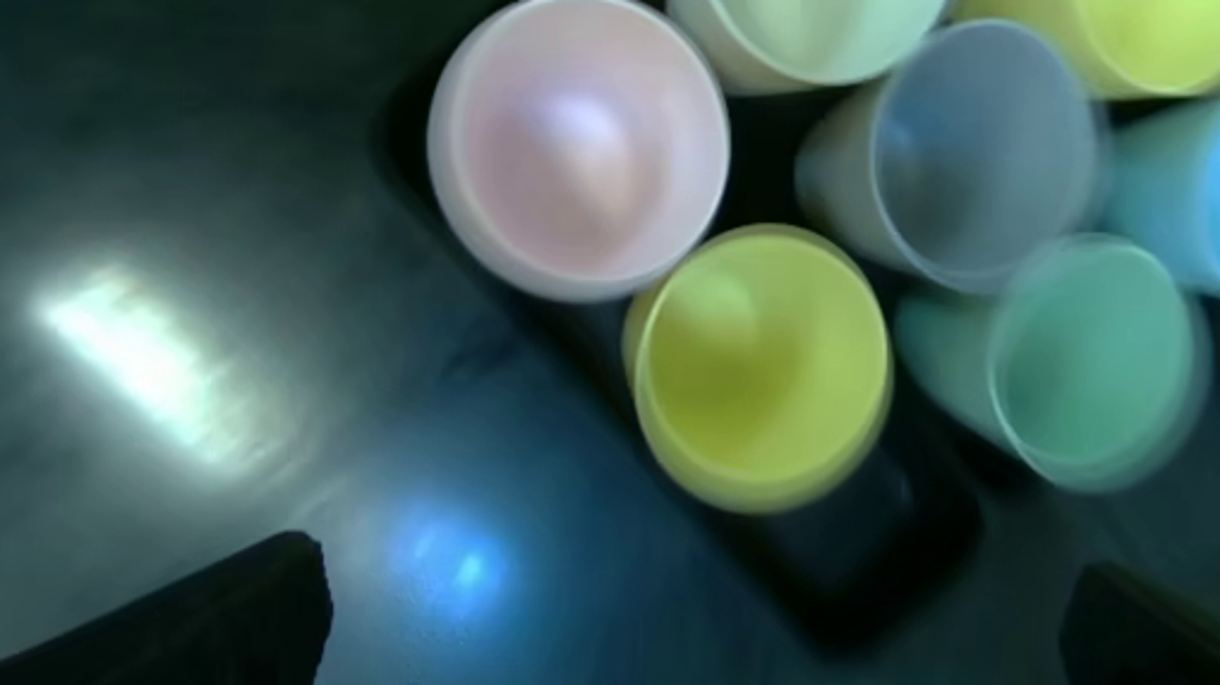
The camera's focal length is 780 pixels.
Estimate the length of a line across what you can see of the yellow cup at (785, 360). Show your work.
Real size ≈ 7.4 cm
Opposite edges: (641, 418), (883, 321)
Size in the image = √((883 - 641)² + (418 - 321)²) = 261 px
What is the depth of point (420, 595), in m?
0.288
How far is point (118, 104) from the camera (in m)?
0.247
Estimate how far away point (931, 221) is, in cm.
26.2
